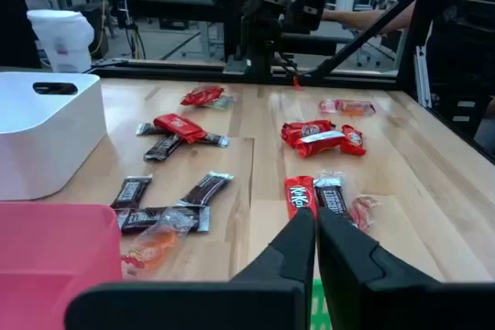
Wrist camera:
To center the slatted green plastic basket at (319,312) on the tool axis, the gripper moves 1 centimeter to the right and 12 centimeters down.
In the gripper's forward direction, the gap from the tips to the red candy bar at (299,189) measures 21 centimeters.
